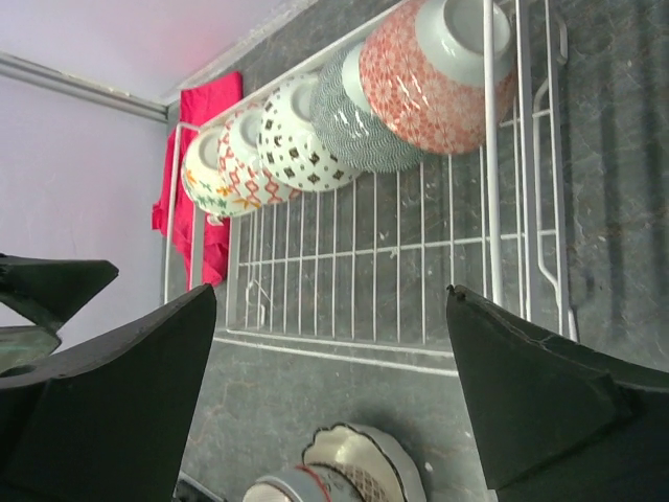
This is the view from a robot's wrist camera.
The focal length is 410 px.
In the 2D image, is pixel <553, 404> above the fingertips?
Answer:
no
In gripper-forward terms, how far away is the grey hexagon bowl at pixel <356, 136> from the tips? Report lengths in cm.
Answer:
18.0 centimetres
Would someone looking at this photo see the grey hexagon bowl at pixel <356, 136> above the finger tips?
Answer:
yes
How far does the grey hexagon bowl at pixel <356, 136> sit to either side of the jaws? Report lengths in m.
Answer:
0.020 metres right
